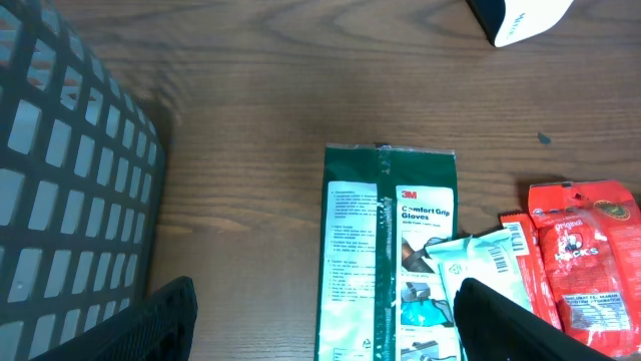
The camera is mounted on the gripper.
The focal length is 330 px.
### From the camera's point of view, is the surface at (313, 132) more than 20 cm away?
Options: Yes | No
Yes

### how far away is the surface at (491, 149) from the camera in this shot
Options: 23.5 cm | 35.5 cm
35.5 cm

### How far into the scene is the surface at (550, 207), counting from the camera?
Options: 31.9 cm | 46.4 cm | 21.9 cm
31.9 cm

### Please determine how far apart the surface at (313, 132) and the surface at (618, 228) are.
Options: 30.6 cm | 19.4 cm | 48.0 cm | 75.4 cm
30.6 cm

